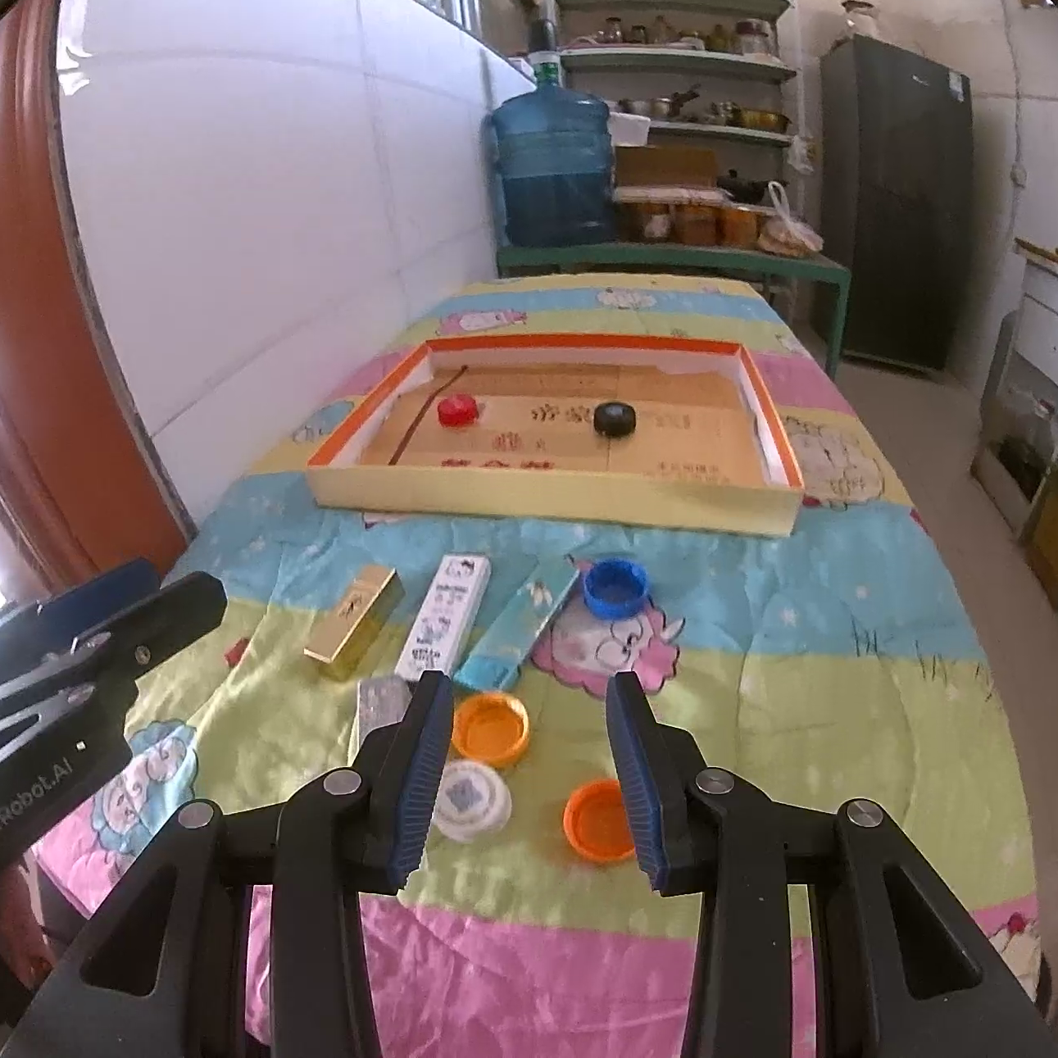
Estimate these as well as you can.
Compare the blue cap at pixel [613, 582] with the orange plastic cap at pixel [594, 823]: which one is closer to the camera? orange plastic cap
what's the real distance the white cap at pixel [471, 804] to the blue cap at pixel [613, 582]
Answer in centimetres. Digits only. 12.6
The blue cap at pixel [613, 582] — how wide is it in reality? Answer in centimetres. Digits only. 3.1
